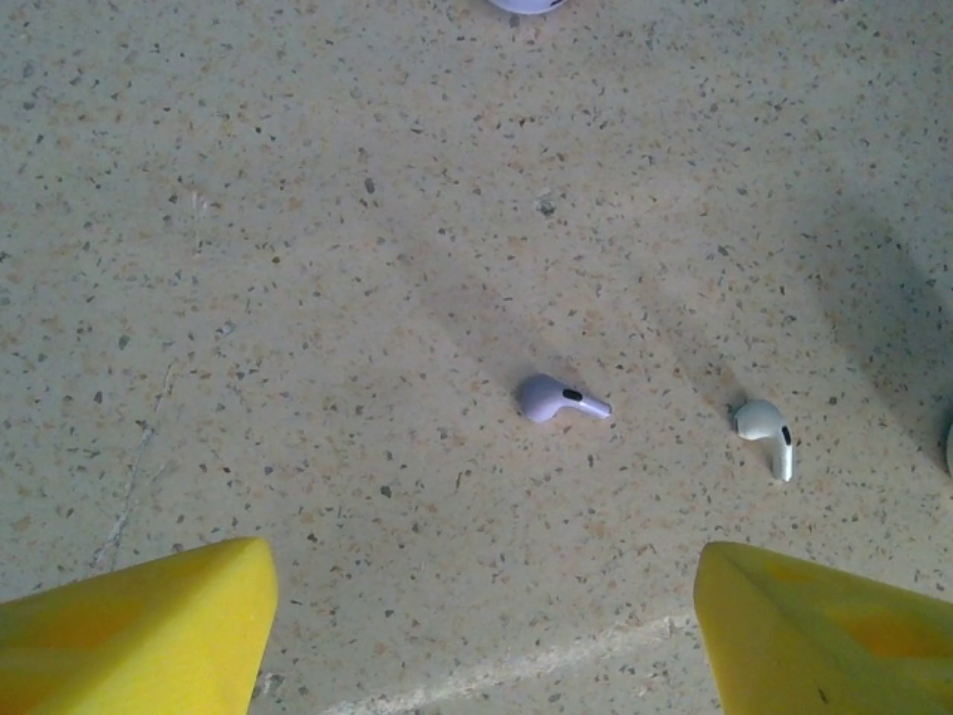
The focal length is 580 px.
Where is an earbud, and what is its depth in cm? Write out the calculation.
Pixel: (760, 420)
Edges: (743, 405), (793, 461)
Size in the image = √((793 − 743)² + (461 − 405)²) = 75 px
True size ≈ 2.6 cm
Distance = focal length × true size ÷ size in the image = 580 × 2.6 ÷ 75 = 20.1 cm
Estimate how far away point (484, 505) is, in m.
0.20
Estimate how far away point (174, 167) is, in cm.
19.1
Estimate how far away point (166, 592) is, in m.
0.07
